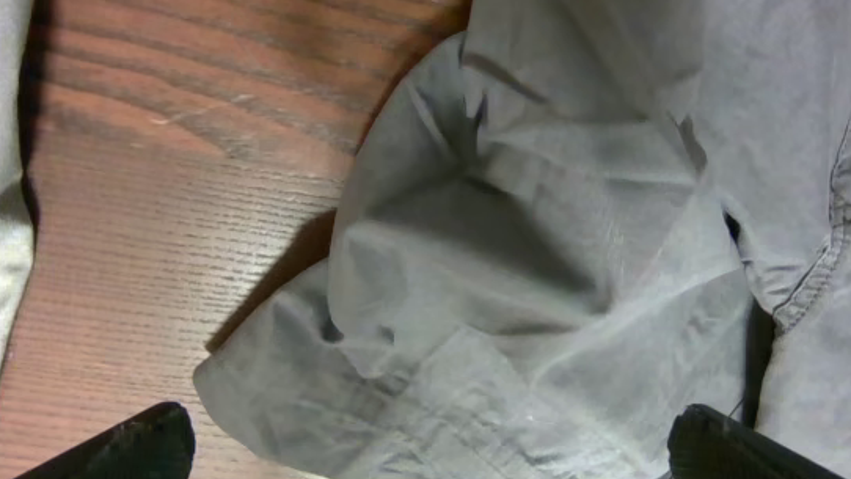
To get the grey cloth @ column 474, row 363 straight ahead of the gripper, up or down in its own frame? Move the gripper down.
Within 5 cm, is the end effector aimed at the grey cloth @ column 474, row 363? no
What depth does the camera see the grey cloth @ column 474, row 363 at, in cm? Roughly 22.6 cm from the viewpoint.
